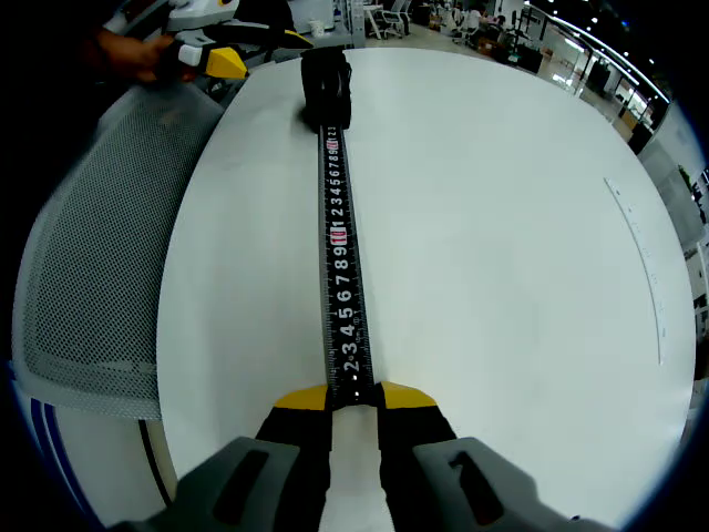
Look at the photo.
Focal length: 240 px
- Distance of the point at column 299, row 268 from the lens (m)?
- 0.158 m
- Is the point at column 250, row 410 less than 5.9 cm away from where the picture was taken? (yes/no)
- no
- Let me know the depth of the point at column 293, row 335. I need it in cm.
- 14.2 cm
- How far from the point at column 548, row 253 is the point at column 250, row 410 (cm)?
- 26.1 cm
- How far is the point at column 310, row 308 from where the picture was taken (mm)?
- 148 mm
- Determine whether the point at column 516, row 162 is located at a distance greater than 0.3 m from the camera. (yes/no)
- no
